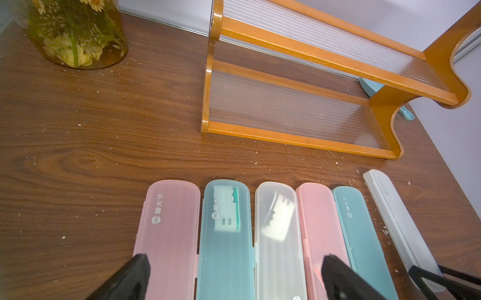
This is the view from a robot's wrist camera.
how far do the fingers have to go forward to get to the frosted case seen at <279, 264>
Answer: The frosted case seen at <279, 264> is 9.6 centimetres ahead.
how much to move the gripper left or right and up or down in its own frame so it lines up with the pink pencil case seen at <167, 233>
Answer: To center the pink pencil case seen at <167, 233> on the tool axis, the gripper moves 9.5 centimetres left and 9.0 centimetres down.
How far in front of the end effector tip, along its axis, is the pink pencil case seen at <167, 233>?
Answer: 9.6 centimetres or so.
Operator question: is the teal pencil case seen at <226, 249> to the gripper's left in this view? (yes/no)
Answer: yes
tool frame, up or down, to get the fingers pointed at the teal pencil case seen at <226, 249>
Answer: In the gripper's own frame, pointing straight at the teal pencil case seen at <226, 249> requires the gripper to move down.
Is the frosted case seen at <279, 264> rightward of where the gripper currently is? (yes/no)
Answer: yes
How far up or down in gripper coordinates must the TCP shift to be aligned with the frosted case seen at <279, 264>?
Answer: The up/down offset of the frosted case seen at <279, 264> from the tool axis, in the gripper's own frame, is 14.8 centimetres down.
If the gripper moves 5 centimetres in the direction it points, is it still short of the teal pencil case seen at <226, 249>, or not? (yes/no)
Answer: yes
